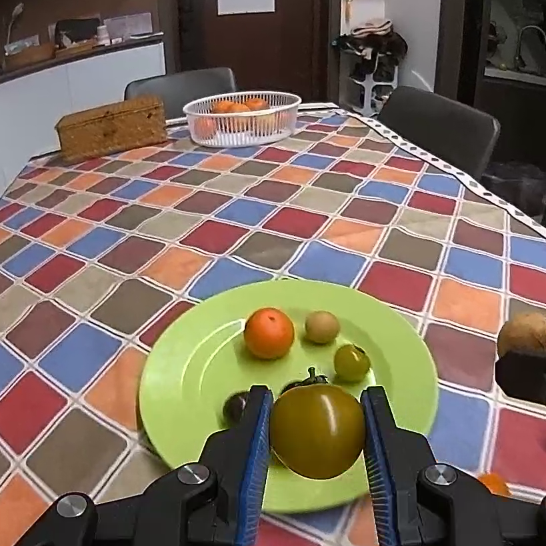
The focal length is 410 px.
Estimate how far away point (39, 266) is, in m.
0.442
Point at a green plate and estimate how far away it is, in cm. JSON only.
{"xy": [200, 359], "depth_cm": 31.4}
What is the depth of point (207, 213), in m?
0.544
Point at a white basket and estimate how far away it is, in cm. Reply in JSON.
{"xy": [267, 125], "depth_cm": 76.8}
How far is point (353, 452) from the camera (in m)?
0.105
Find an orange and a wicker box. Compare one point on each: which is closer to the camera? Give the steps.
Orange: pixel (271, 329), depth ≈ 31.0 cm
Wicker box: pixel (126, 125), depth ≈ 78.0 cm
Compare the depths: 31.0 < 78.0
Answer: orange
